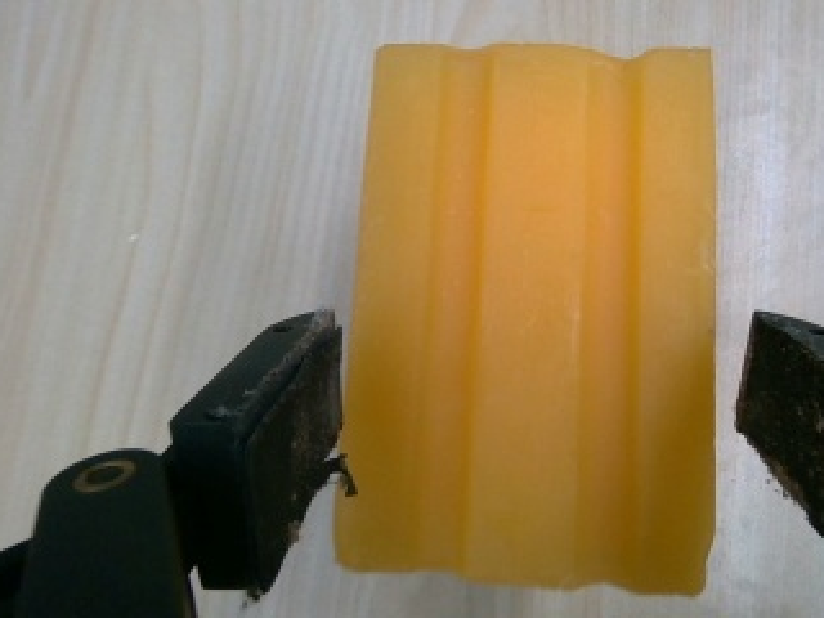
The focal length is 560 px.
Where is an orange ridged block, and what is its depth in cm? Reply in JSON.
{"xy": [526, 444], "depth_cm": 10.4}
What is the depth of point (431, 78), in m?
0.116
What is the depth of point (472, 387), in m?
0.107
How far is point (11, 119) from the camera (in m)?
0.215
